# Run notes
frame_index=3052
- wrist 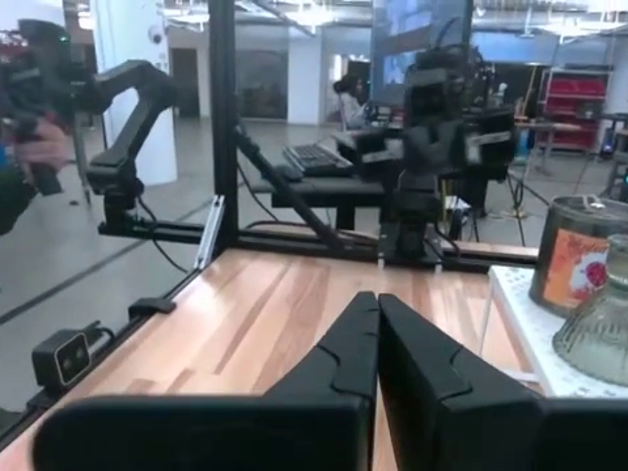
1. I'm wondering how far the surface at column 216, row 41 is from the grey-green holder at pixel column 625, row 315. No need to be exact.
approx. 0.7 m
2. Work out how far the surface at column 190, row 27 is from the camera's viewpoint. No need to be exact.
approx. 4.5 m
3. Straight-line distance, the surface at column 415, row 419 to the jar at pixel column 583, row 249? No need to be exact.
approx. 0.3 m
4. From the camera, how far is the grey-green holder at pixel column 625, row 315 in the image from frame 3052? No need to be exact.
approx. 0.3 m
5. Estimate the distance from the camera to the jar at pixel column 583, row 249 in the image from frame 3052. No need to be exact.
approx. 0.3 m
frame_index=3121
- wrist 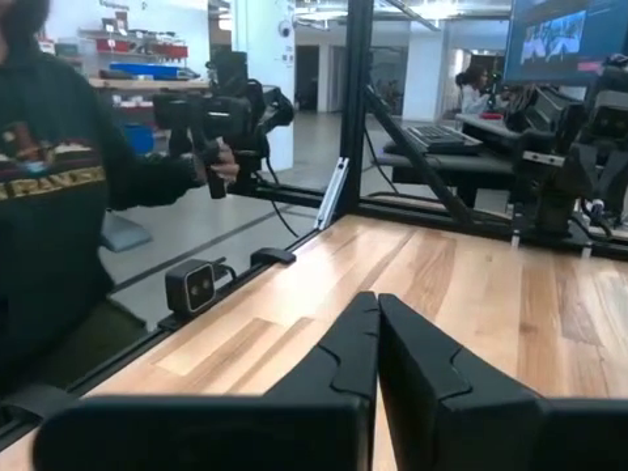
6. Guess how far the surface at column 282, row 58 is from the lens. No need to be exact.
approx. 3.9 m
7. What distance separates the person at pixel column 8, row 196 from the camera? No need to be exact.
approx. 0.5 m
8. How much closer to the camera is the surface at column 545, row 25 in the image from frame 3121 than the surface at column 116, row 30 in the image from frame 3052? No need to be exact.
2.4 m
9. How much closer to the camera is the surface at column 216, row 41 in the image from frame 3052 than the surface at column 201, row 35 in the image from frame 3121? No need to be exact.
3.0 m
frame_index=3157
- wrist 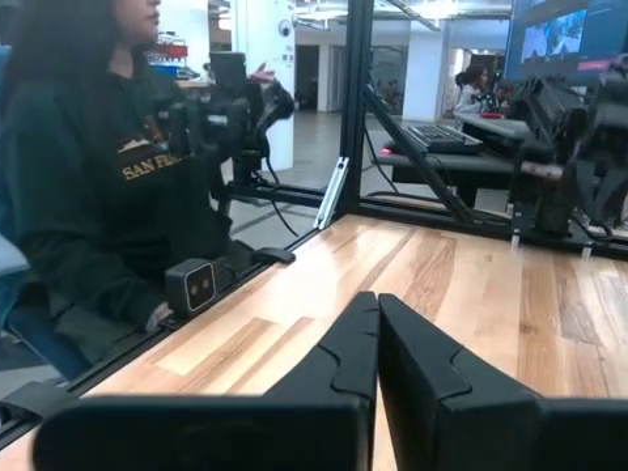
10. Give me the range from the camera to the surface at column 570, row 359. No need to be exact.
approx. 0.4 m
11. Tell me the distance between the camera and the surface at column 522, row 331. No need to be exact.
approx. 0.4 m
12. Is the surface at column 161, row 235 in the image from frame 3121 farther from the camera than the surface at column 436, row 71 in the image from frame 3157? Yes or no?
no
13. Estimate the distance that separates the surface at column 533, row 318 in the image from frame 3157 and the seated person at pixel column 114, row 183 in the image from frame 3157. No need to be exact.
approx. 0.6 m
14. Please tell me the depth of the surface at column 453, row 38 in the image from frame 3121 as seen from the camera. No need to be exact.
approx. 4.1 m
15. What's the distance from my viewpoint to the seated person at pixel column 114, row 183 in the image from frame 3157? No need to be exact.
approx. 0.6 m
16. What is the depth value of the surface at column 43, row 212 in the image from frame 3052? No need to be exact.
approx. 3.4 m
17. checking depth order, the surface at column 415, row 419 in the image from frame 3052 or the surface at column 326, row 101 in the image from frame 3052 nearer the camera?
the surface at column 415, row 419 in the image from frame 3052
